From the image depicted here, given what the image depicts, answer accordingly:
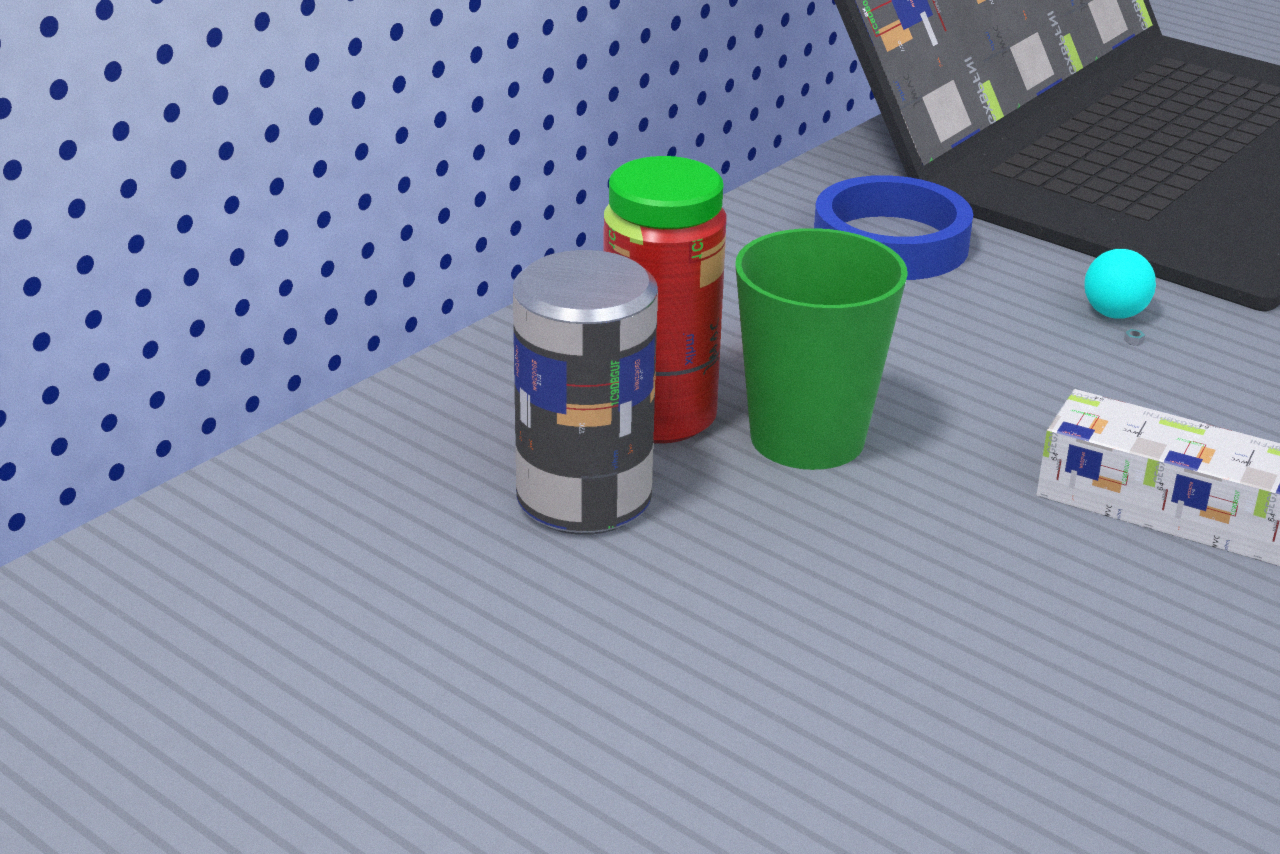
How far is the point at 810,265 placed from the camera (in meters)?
0.972

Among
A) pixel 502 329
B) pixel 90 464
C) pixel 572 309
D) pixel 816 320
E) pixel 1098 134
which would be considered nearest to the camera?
pixel 572 309

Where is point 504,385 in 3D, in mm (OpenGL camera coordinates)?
(-73, 22, -1023)

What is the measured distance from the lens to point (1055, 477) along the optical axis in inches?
36.71

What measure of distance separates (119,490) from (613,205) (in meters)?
0.434

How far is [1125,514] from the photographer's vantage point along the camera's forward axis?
3.030 ft

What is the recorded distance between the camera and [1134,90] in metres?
1.360

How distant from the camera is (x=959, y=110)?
126.1 centimetres

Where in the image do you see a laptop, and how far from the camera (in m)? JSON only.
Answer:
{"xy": [1087, 130], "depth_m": 1.299}

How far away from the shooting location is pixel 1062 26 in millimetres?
1363

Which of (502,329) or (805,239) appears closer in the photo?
(805,239)

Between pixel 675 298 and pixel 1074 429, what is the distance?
0.203m

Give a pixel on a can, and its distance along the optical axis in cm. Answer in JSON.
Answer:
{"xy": [584, 390], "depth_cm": 86.0}

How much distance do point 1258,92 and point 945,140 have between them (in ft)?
0.895

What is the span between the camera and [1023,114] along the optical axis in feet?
4.304

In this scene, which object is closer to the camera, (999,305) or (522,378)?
(522,378)

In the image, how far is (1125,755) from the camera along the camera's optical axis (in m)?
0.784

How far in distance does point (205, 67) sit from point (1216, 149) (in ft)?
2.161

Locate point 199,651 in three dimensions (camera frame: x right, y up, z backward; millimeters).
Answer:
(-191, -98, -829)
